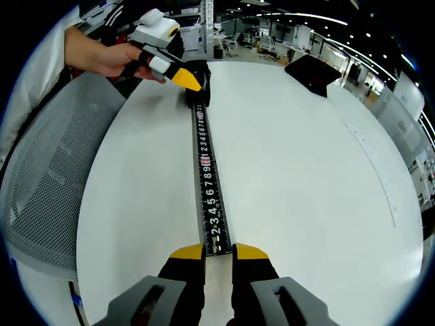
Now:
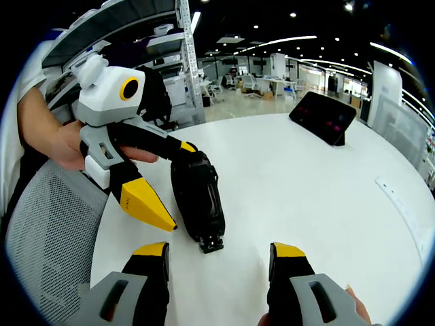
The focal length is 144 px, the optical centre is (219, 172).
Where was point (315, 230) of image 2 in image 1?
[274, 121]
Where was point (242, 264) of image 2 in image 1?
[217, 123]
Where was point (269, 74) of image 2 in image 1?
[290, 41]
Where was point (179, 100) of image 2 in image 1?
[192, 46]
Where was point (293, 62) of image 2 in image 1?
[318, 38]
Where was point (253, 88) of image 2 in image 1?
[270, 50]
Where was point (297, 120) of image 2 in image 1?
[290, 72]
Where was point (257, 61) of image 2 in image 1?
[281, 27]
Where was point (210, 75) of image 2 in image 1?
[227, 30]
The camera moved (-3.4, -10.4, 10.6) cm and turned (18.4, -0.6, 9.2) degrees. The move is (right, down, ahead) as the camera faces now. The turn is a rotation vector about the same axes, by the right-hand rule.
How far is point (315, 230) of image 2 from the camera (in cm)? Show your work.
Match in image 1: (274, 121)
Lens distortion: too large to triangulate
Depth by eye ≈ 14.8 cm
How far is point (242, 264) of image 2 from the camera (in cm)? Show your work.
Match in image 1: (217, 123)
Lens distortion: too large to triangulate
Depth by eye ≈ 13.4 cm
